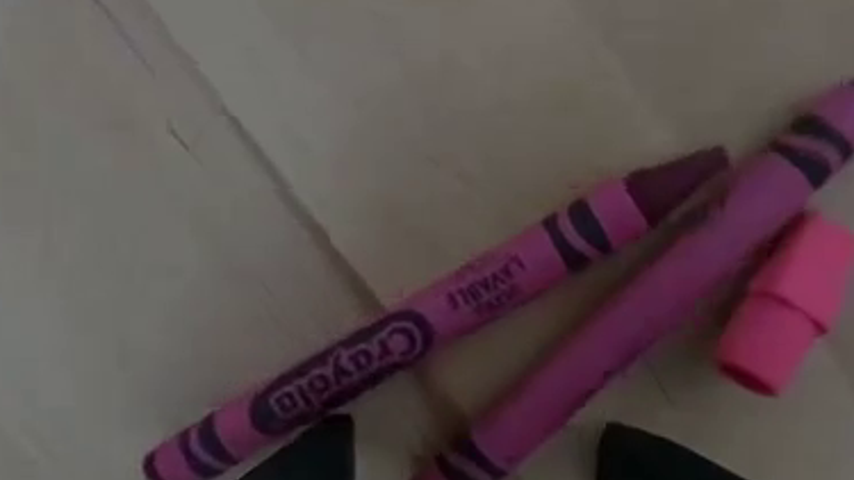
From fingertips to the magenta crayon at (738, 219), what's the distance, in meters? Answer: 0.046 m.
